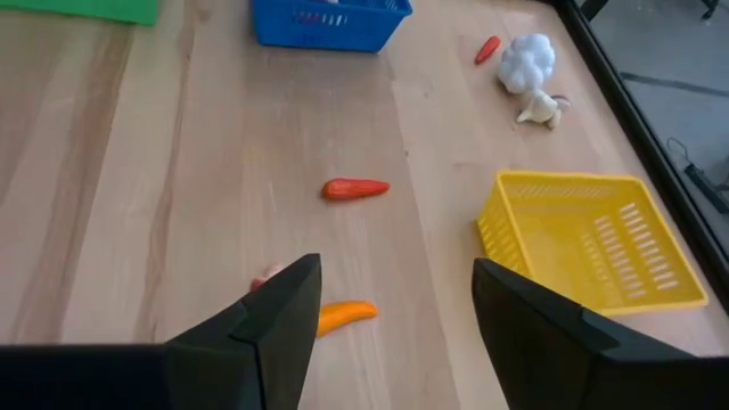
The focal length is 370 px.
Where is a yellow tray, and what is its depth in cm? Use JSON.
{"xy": [587, 240], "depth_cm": 34.1}
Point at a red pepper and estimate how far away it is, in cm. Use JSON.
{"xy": [355, 189], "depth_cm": 29.1}
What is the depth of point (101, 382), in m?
0.04
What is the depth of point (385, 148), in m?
0.33
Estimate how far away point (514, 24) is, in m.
0.50
